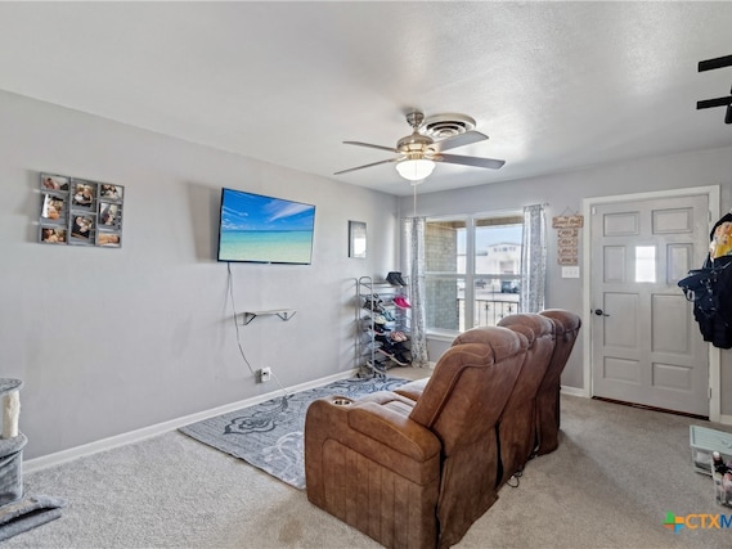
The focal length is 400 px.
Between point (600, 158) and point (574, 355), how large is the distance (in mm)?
2102

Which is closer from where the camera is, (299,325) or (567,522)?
(567,522)

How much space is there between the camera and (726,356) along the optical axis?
3.66 m

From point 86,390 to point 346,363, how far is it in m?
2.90

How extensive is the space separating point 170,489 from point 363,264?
11.6 ft

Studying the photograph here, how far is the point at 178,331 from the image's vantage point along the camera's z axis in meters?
3.48

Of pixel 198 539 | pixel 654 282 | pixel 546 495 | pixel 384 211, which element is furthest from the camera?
pixel 384 211

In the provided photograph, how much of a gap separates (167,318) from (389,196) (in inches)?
141

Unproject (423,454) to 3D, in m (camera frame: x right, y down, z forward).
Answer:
(0.26, 0.81, 1.81)

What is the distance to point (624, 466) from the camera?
281 centimetres

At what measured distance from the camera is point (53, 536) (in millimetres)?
2020

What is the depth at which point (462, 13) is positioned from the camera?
181 centimetres

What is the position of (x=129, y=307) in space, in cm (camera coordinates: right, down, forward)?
(-190, 27, 316)

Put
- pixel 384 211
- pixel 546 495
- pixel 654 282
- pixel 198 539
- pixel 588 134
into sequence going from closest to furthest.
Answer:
pixel 198 539
pixel 546 495
pixel 588 134
pixel 654 282
pixel 384 211

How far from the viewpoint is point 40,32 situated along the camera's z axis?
1961 mm

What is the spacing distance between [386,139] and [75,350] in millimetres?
2926

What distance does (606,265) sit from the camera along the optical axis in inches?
169

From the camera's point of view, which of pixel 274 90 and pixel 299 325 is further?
pixel 299 325

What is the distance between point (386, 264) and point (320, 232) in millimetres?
1401

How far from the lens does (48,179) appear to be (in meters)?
2.74

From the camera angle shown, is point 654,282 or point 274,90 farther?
point 654,282

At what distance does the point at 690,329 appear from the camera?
3.85 m

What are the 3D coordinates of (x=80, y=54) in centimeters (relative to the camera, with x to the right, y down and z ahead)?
(-156, -120, 215)
